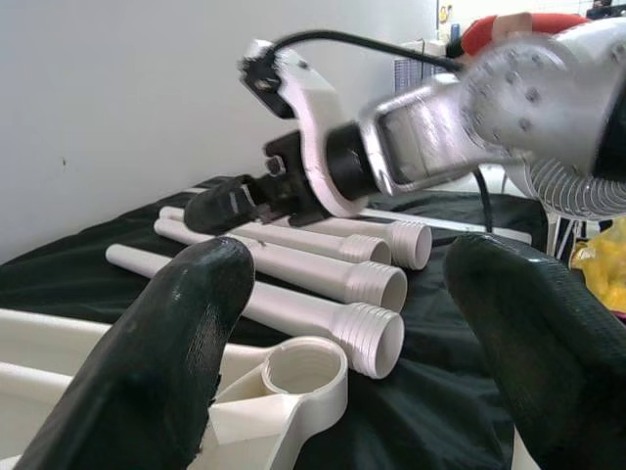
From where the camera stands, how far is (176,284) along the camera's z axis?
0.232 feet

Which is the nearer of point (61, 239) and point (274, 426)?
point (274, 426)

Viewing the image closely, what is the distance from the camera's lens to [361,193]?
0.238m

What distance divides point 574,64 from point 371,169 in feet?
0.339

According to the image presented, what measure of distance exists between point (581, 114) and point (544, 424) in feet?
0.489

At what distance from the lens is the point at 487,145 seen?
0.194 m

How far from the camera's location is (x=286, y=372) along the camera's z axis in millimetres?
258

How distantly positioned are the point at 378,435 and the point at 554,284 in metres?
0.199

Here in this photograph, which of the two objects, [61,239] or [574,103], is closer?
[574,103]

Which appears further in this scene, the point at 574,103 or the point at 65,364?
the point at 65,364

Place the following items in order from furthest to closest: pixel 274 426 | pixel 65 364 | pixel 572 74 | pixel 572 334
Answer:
pixel 65 364 → pixel 274 426 → pixel 572 74 → pixel 572 334

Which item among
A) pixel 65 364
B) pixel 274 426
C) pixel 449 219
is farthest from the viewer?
pixel 449 219

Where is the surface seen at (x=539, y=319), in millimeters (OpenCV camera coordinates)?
(38, 15, 67)

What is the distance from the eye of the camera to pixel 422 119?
207 mm

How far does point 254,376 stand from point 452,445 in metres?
0.124

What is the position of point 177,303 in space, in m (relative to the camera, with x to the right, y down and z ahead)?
(-0.023, 0.012, 0.067)

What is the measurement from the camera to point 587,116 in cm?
16.5

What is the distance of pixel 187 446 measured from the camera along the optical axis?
6.6 centimetres

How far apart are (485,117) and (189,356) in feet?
0.585

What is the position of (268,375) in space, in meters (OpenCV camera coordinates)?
(-0.030, 0.090, 0.250)

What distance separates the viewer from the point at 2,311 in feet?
1.108

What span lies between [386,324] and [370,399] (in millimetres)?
51

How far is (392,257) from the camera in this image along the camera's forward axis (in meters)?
0.407
